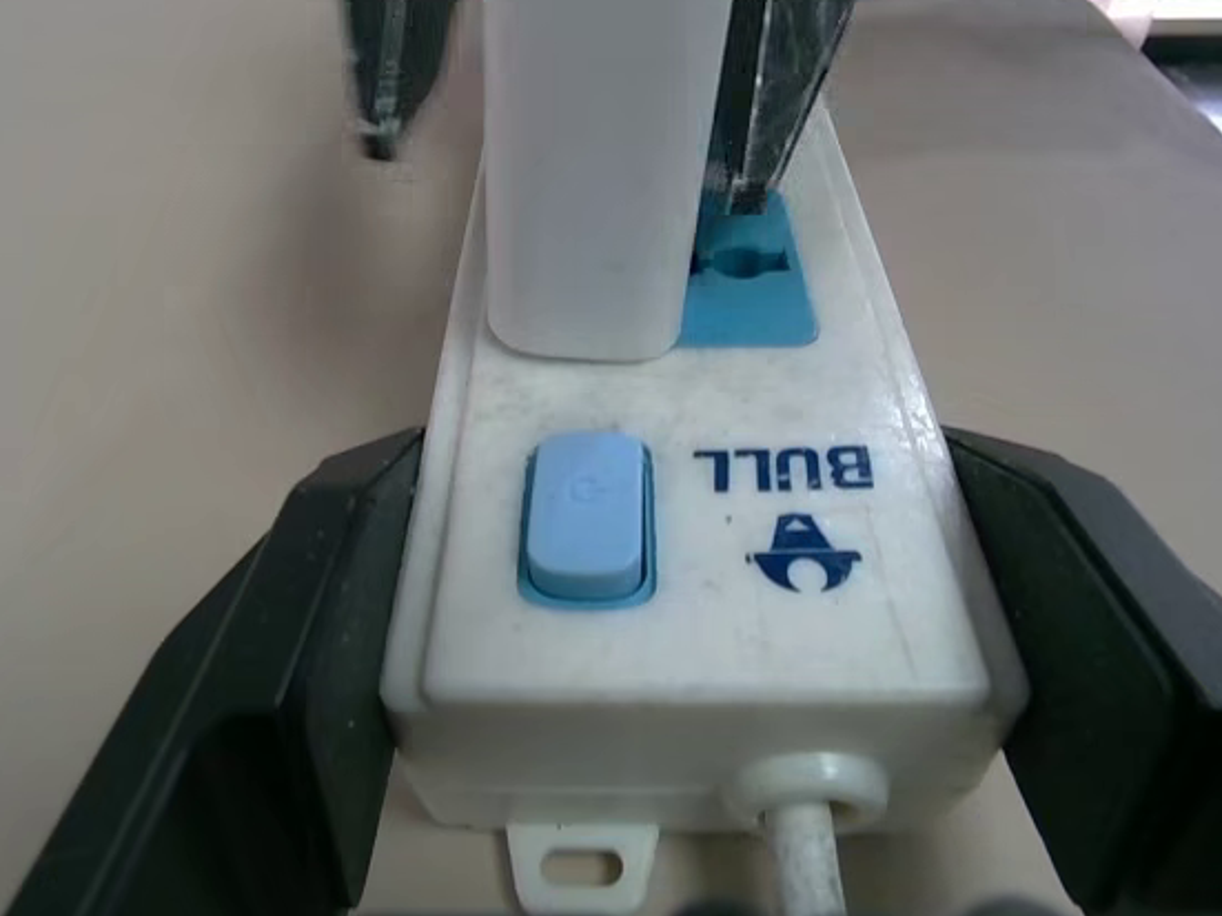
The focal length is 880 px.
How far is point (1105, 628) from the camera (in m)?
0.066
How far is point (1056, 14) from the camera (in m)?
0.233
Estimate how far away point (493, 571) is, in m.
0.084
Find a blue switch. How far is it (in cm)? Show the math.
Location: (584, 517)
Edges: (522, 517), (653, 517)
Span in the image = 653 − 522 = 131 px
Actual span ≈ 1.3 cm
Depth = focal length × actual span / span in the image = 880 × 1.3 / 131 = 8.7 cm
